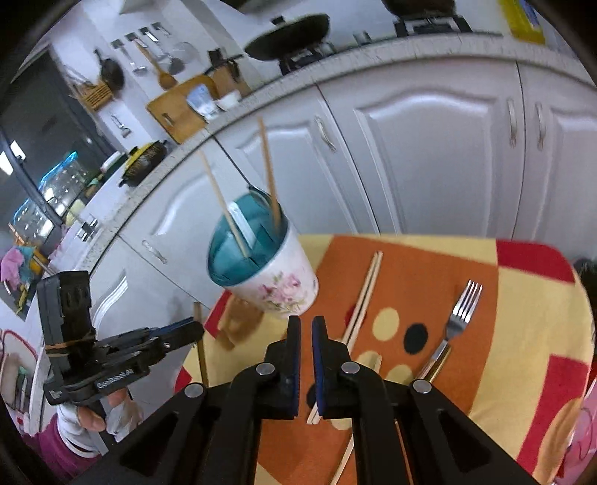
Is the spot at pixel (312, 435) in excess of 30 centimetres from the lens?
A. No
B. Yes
A
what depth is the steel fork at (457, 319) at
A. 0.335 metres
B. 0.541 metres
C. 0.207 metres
C
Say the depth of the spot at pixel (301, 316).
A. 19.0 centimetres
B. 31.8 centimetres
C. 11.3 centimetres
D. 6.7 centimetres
B
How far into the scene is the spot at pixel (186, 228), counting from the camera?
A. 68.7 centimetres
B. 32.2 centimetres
A
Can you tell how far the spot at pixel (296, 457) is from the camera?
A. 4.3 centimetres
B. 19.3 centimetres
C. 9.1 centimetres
B
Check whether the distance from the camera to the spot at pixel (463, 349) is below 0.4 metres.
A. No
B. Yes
B
